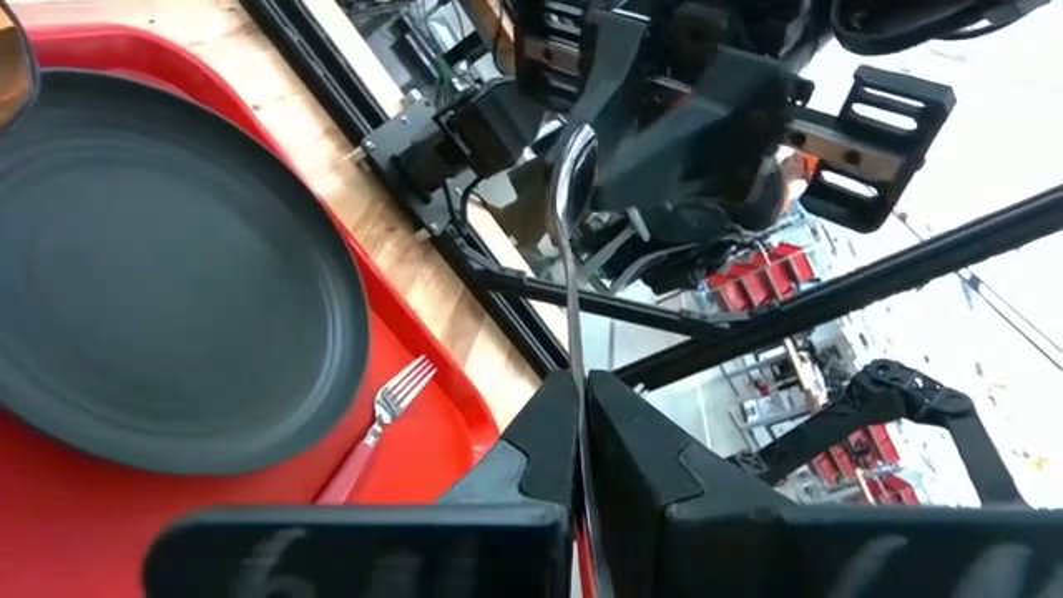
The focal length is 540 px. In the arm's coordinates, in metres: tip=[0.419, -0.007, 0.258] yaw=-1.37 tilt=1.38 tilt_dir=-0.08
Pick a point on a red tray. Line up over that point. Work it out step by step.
Red tray: pixel (87, 507)
Spot straight below the gripper: below the picture
Gap right in the picture ≈ -0.007 m
Gap up in the picture ≈ 0.059 m
Picture right, in the arm's axes = (cos(yaw), sin(yaw)) = (cos(-1.37), sin(-1.37)) = (0.199, -0.980)
Picture up, in the arm's axes = (-sin(yaw), cos(yaw)) = (0.980, 0.199)
Move = gap right * picture right + gap up * picture up = -0.007 * (0.199, -0.980) + 0.059 * (0.980, 0.199) = (0.056, 0.019) m
New position = tip + move = (0.419, -0.007) + (0.056, 0.019) = (0.475, 0.012) m
Length of the move = sqrt(0.056^2 + 0.019^2) = 0.059 m
Lined up before the move (within 0.02 m)? 0.059 >= 0.02, so no
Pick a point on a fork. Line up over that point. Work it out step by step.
Fork: pixel (407, 382)
Spot straight below the gripper: below the picture
Gap right in the picture ≈ 0.147 m
Gap up in the picture ≈ 0.247 m
Picture right, in the arm's axes = (cos(yaw), sin(yaw)) = (cos(-1.37), sin(-1.37)) = (0.199, -0.980)
Picture up, in the arm's axes = (-sin(yaw), cos(yaw)) = (0.980, 0.199)
Move = gap right * picture right + gap up * picture up = 0.147 * (0.199, -0.980) + 0.247 * (0.980, 0.199) = (0.271, -0.095) m
New position = tip + move = (0.419, -0.007) + (0.271, -0.095) = (0.690, -0.102) m
Length of the move = sqrt(0.271^2 + (-0.095)^2) = 0.287 m
Lined up before the move (within 0.02 m)? 0.287 >= 0.02, so no
